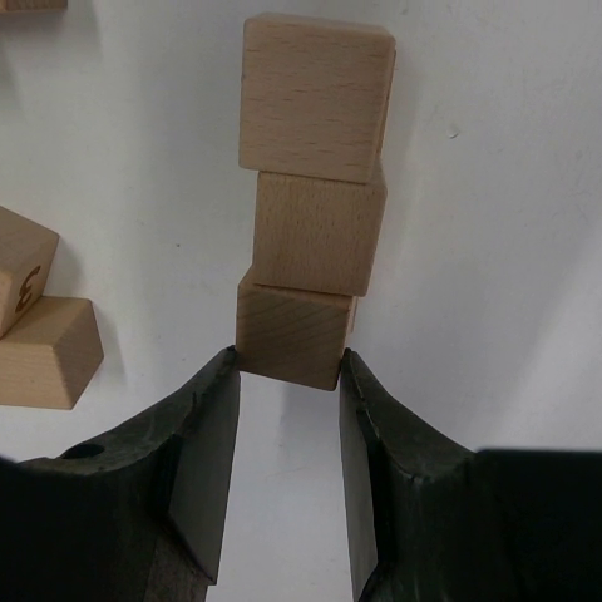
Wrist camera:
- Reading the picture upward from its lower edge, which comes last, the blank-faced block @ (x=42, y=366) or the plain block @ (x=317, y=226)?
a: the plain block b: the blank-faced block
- a
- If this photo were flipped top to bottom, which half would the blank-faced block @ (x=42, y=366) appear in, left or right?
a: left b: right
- a
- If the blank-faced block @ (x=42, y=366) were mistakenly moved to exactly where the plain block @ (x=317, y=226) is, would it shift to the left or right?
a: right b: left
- a
